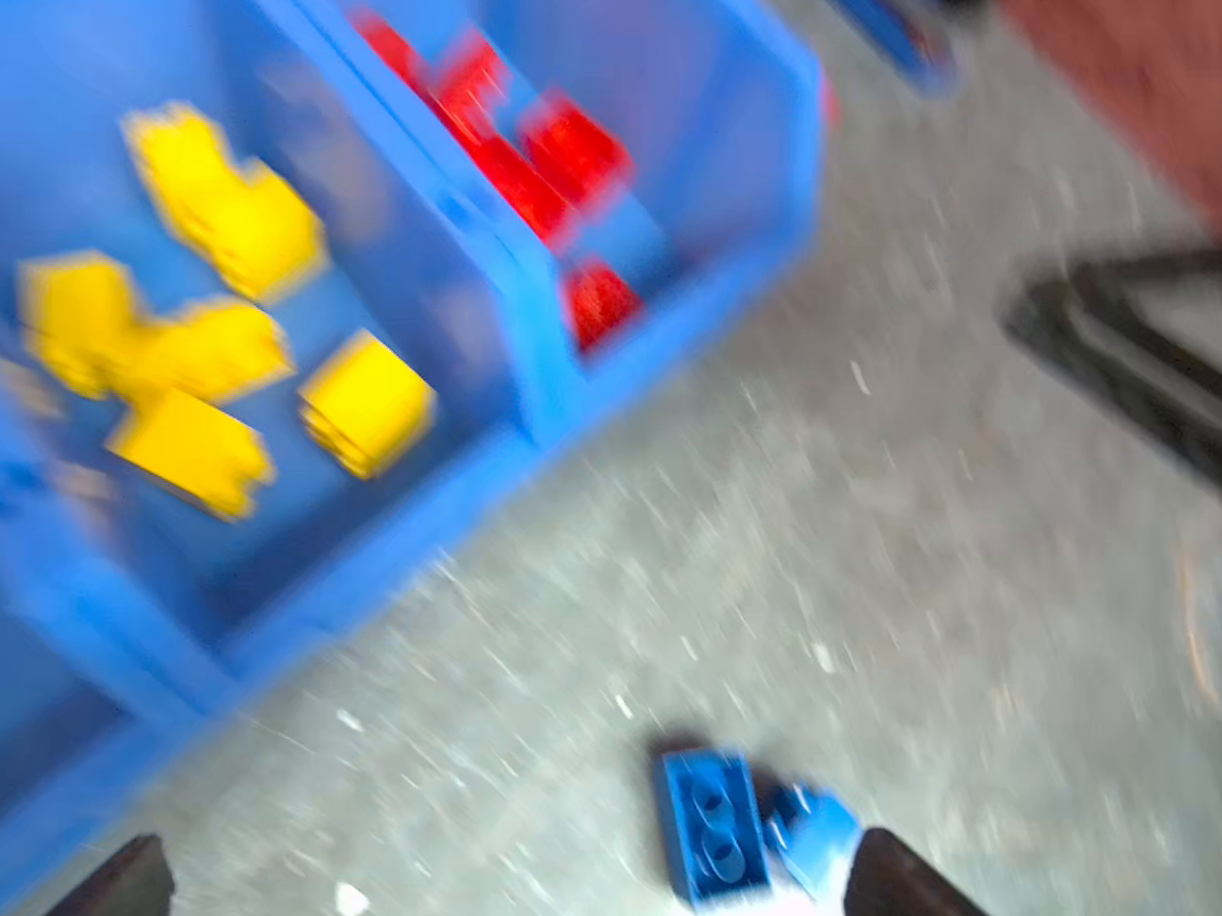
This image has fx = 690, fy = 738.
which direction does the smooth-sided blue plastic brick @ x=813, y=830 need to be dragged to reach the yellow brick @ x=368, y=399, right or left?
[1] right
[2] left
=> 2
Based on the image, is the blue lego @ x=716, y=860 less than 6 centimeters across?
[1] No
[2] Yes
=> 2
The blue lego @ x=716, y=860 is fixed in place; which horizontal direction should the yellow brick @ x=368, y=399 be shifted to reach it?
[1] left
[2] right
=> 2
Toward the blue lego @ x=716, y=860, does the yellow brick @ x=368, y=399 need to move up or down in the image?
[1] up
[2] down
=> 2
